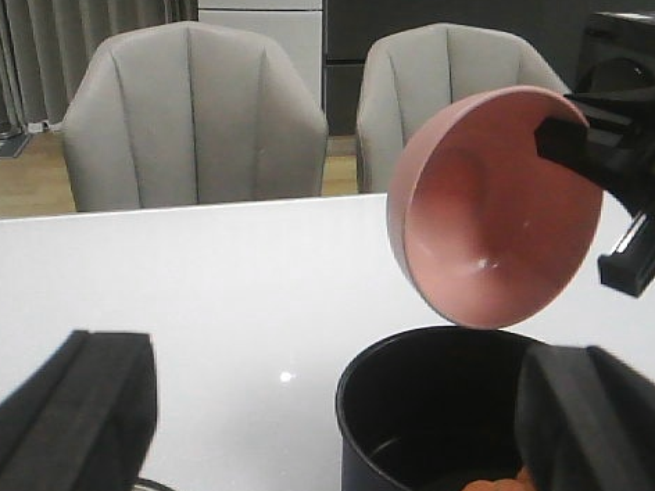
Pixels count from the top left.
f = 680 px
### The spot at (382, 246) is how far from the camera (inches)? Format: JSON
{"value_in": 31.1}

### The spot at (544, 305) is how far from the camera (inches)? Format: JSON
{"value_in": 14.9}

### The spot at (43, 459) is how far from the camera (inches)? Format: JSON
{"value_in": 3.2}

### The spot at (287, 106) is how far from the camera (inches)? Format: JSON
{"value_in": 50.4}

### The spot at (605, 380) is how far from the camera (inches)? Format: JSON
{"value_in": 3.8}

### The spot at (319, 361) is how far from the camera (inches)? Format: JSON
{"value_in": 23.0}

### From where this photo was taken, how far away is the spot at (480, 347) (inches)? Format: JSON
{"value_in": 18.1}

